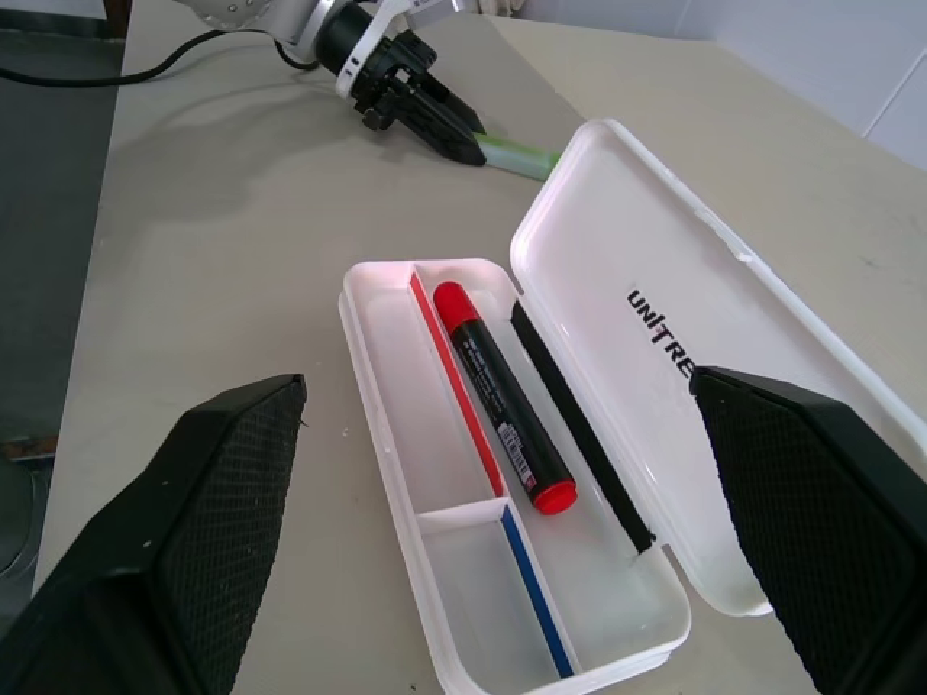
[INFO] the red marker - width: 1.6cm
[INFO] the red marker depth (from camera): 21.2cm
